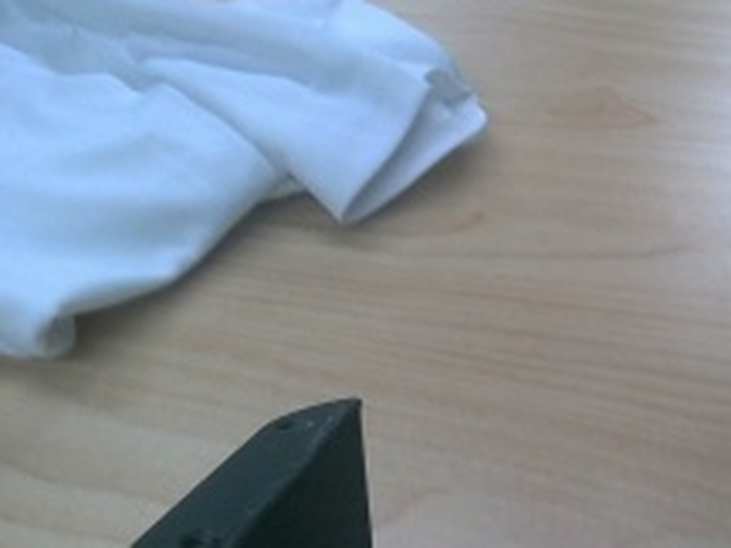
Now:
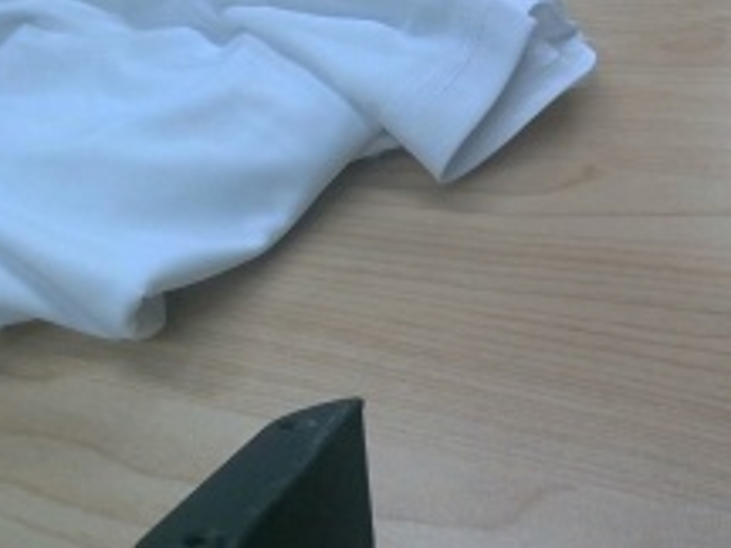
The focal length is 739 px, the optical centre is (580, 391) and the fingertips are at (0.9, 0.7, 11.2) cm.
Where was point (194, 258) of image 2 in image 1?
[106, 285]
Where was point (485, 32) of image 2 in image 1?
[385, 92]
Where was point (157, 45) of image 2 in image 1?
[77, 89]
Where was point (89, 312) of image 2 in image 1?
[0, 331]
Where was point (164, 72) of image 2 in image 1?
[82, 114]
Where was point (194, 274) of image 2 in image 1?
[106, 299]
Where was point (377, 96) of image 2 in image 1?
[284, 144]
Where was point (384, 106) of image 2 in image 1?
[291, 153]
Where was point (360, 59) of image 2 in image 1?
[270, 110]
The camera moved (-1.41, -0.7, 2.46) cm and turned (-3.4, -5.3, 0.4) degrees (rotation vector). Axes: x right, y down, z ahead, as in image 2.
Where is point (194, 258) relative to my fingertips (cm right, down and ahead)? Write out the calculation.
In image 1: (106, 285)
Lens distortion: small
With the camera's turn undone = (106, 285) rotated by (3.4, 5.3, -0.4) degrees = (192, 250)
Disparity in y = 250 - 258 = -8 px, too small to triangulate
Estimated depth ~ 18.3 cm
Right of the camera = (x - centre x) * depth / focal length = (194 - 580) * 18.3 / 739 = -9.6 cm
Down from the camera = (y - centre y) * depth / focal length = (258 - 391) * 18.3 / 739 = -3.3 cm
From the fingertips = (right, down, depth) - fingertips = (-9.6, -3.3, 18.3) - (0.9, 0.7, 11.2) = (-10.5, -4.0, 7.1) cm
Between the fingers? no
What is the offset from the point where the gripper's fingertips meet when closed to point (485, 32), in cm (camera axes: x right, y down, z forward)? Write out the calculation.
In image 1: (385, 92)
Lens distortion: small
With the camera's turn undone = (385, 92) rotated by (3.4, 5.3, -0.4) degrees = (450, 47)
Disparity in x = 450 - 485 = -35 px
Pixels from centre = 450 - 580 = -130 px
Depth = (focal length * move right - pixels from centre * move ahead) / disparity = (739 * (-1.41) - (-130) * 2.46) / (-35) = (-1041.99 - (-319.8)) / (-35) = -722.19 / (-35) = 20.6 cm
Right of the camera = (x - centre x) * depth / focal length = (485 - 580) * 20.6 / 739 = -2.6 cm
Down from the camera = (y - centre y) * depth / focal length = (32 - 391) * 20.6 / 739 = -10.0 cm
From the fingertips = (right, down, depth) - fingertips = (-2.6, -10.0, 20.6) - (0.9, 0.7, 11.2) = (-3.5, -10.7, 9.4) cm
Between the fingers? no
